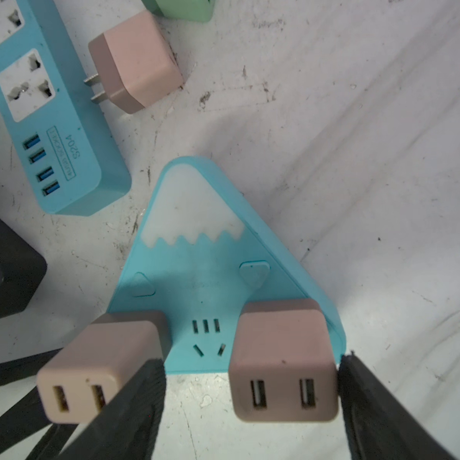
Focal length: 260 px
### Which one is less deep in the scene, the desk at (442, 159) or the triangular socket at (203, 275)?
the triangular socket

### What distance is the pink plug at (283, 358) from the camera at? Use mm.
95 millimetres

### How far from the desk at (442, 159) is the triangular socket at (203, 275)? Use mm.
158 millimetres

### Measure the width of the pink plug at (283, 358) from the image. Use mm.
38 millimetres

